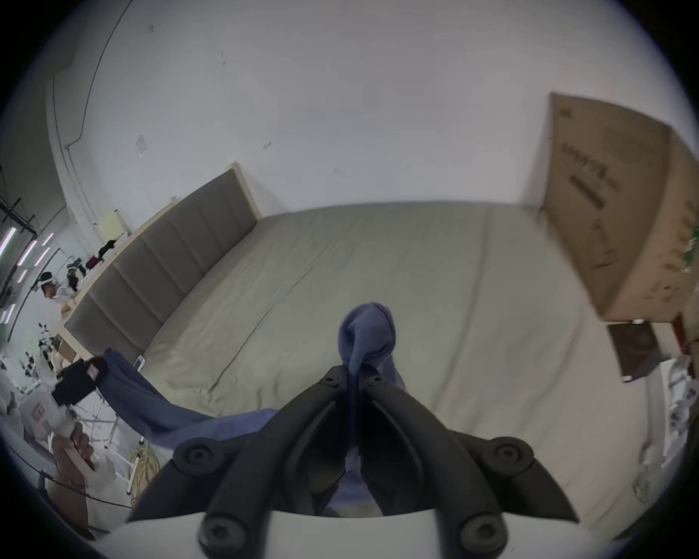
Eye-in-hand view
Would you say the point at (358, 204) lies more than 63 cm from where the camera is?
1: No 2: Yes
2
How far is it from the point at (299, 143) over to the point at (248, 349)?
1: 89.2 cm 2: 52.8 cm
1
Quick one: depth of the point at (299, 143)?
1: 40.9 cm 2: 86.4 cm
2
